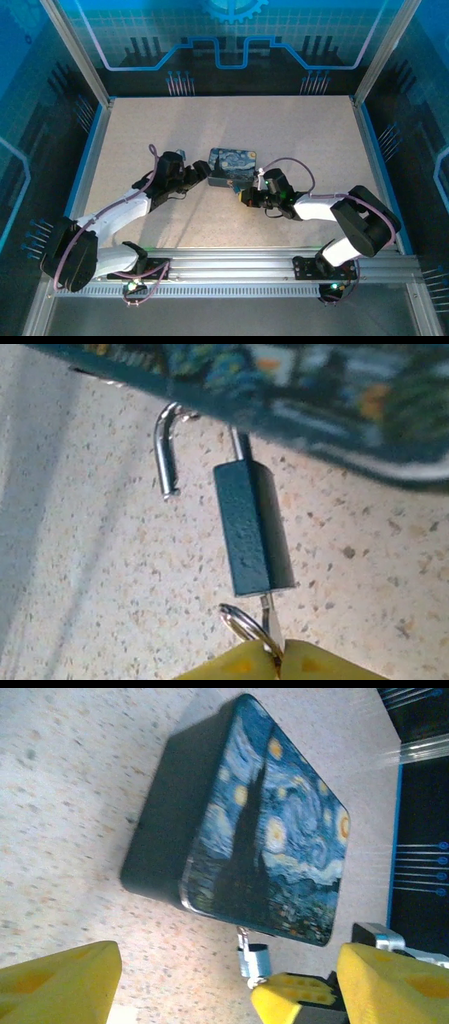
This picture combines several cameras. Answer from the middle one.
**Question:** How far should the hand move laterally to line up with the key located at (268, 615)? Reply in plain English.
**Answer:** About 2 millimeters to the left, I think.

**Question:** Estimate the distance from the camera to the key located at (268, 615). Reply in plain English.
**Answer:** Looks like 91 millimeters.

